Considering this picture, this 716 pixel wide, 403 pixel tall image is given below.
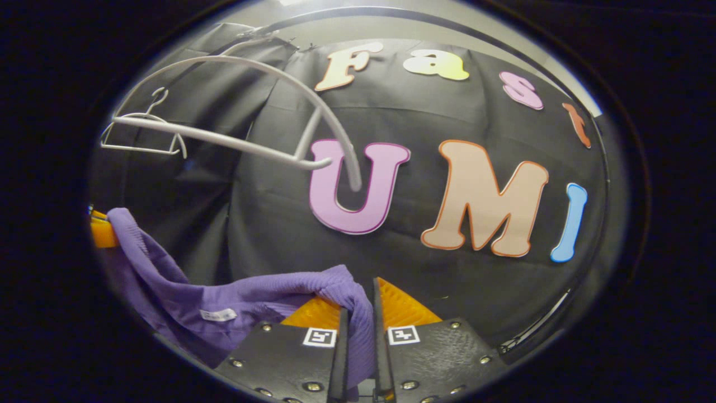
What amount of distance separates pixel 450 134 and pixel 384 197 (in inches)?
10.98

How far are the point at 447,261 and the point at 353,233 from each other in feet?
0.899

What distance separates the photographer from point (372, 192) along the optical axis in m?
0.482

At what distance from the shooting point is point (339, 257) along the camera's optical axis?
0.496 metres

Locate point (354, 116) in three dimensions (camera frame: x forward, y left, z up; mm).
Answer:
(500, 15, 320)

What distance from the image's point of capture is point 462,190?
1.297ft

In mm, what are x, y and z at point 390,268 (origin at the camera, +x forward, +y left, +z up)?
(449, -83, -194)

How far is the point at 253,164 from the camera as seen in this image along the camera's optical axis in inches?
23.37

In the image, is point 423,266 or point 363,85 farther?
point 363,85

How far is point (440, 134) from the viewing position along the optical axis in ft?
1.369

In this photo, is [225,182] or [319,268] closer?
[319,268]

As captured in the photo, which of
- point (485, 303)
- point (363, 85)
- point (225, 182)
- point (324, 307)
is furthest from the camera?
point (225, 182)

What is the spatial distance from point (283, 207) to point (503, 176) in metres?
0.683

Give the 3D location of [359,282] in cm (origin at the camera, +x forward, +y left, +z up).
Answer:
(46.9, -0.1, -24.9)

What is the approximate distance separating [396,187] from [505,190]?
1.030ft

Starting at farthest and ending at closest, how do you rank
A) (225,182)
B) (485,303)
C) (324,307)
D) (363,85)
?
(225,182) → (363,85) → (485,303) → (324,307)

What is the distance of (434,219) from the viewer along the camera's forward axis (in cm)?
42.4

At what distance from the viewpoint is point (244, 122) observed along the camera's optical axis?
0.519m

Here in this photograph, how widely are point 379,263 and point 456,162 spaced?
36.6 cm

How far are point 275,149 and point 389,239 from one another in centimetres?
51.6

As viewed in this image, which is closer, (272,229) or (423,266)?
(423,266)

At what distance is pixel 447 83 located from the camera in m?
0.400

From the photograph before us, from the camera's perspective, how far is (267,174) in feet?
1.903
